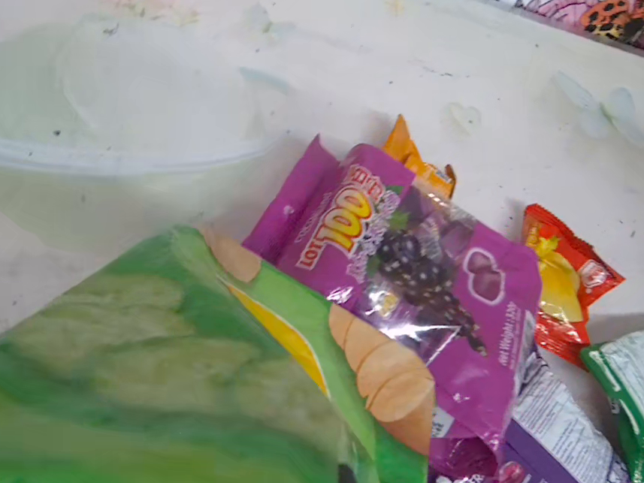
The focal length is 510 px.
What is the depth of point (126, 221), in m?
0.32
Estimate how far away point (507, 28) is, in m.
0.56
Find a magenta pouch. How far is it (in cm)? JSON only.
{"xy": [368, 239], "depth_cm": 28.3}
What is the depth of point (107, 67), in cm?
36.9
